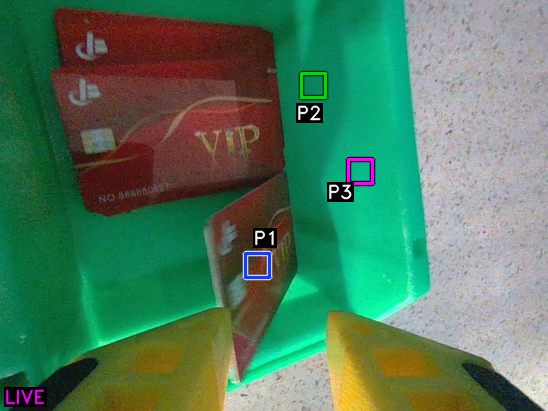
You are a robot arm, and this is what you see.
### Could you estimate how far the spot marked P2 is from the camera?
I'd say 131 mm.

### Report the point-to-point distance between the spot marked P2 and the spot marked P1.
Close to 73 mm.

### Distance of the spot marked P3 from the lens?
The camera is 121 mm from the spot marked P3.

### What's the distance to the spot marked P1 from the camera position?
The camera is 123 mm from the spot marked P1.

